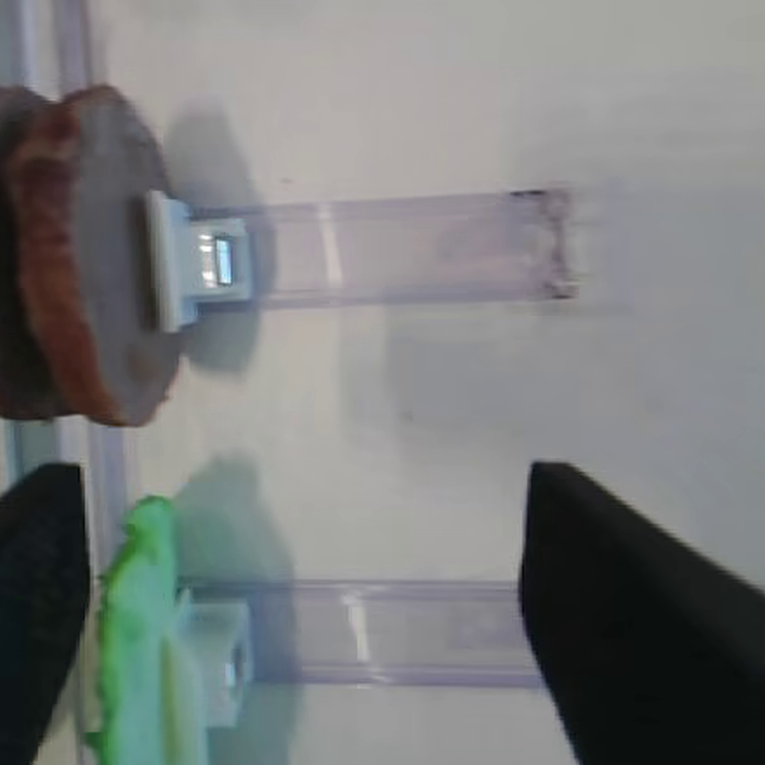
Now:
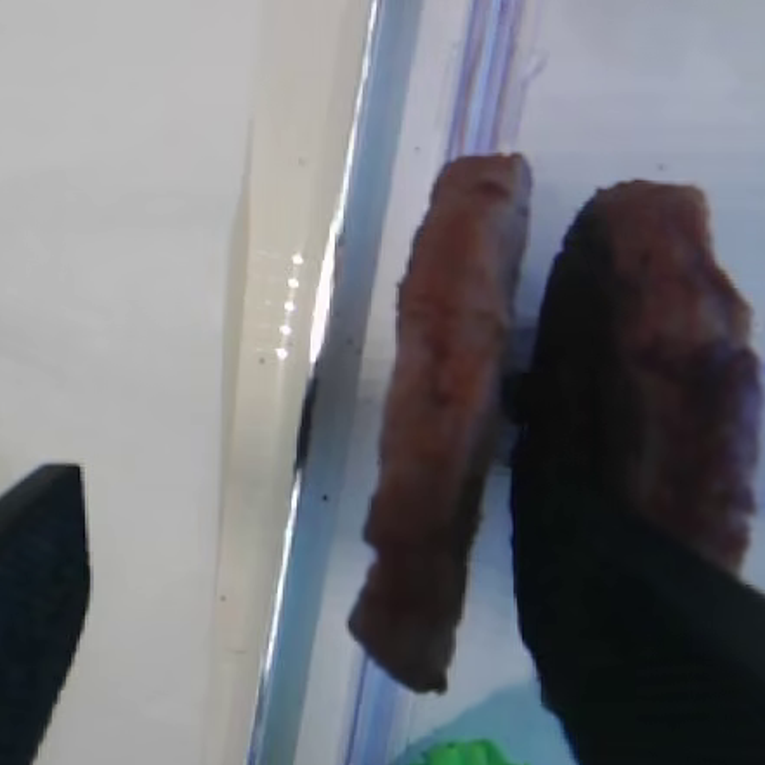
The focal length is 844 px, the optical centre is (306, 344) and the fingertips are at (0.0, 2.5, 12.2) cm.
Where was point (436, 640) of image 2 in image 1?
out of view
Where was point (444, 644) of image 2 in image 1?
out of view
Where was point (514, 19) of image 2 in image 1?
[83, 3]
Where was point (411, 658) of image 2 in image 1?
out of view
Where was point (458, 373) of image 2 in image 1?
out of view
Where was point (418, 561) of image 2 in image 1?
out of view
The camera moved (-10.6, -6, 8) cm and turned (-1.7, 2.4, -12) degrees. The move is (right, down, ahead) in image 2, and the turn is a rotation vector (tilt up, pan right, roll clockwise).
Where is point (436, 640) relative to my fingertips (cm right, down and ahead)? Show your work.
In image 1: out of view, so can't triangulate
Estimated depth ~ 12.1 cm
Right of the camera = (x - centre x) * depth / focal length = (436 - 306) * 12.1 / 844 = 1.9 cm
Down from the camera = (y - centre y) * depth / focal length = (640 - 344) * 12.1 / 844 = 4.2 cm
Offset = (right, down, depth) - fingertips = (1.9, 4.2, 12.1) - (0.0, 2.5, 12.2) = (1.9, 1.7, -0.1) cm
Is that point where the fingertips would close? maybe
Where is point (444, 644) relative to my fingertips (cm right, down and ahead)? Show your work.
In image 1: out of view, so can't triangulate
Estimated depth ~ 12.2 cm
Right of the camera = (x - centre x) * depth / focal length = (444 - 306) * 12.2 / 844 = 2.0 cm
Down from the camera = (y - centre y) * depth / focal length = (644 - 344) * 12.2 / 844 = 4.3 cm
Offset = (right, down, depth) - fingertips = (2.0, 4.3, 12.2) - (0.0, 2.5, 12.2) = (2.0, 1.8, 0.0) cm
Is that point where the fingertips would close? maybe
